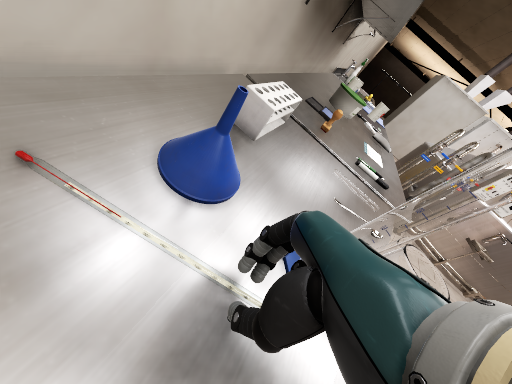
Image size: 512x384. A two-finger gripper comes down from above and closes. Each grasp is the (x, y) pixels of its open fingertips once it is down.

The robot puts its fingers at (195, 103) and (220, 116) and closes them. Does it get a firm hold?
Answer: No

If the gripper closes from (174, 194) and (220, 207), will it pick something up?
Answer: No

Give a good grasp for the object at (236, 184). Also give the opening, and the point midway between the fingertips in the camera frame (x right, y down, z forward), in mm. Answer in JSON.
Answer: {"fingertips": [[217, 113], [240, 125]], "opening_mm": 26, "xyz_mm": [-28, -76, 204]}

